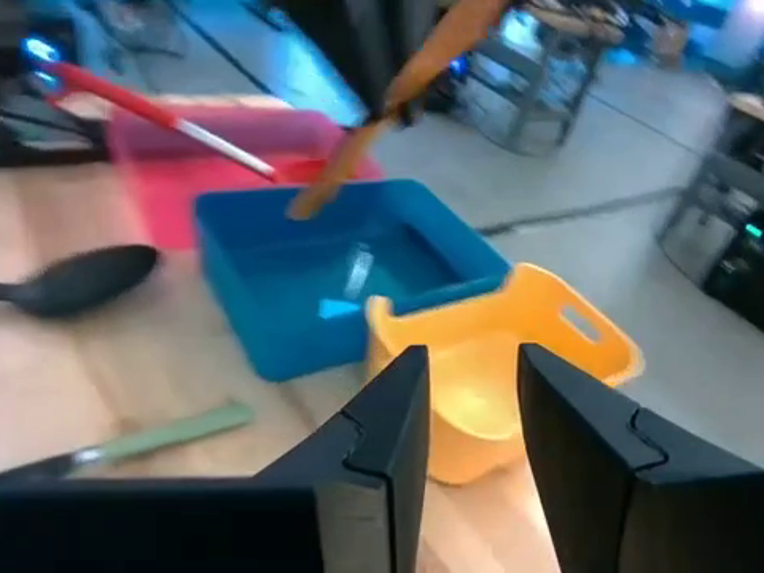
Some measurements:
Q: Of right or left, which half of the picture lacks the green handle?
a) left
b) right
A: b
Q: With respect to the green handle, does a rightward slide of the gripper in the camera image move it toward it or away from it?
a) away from it
b) toward it
A: a
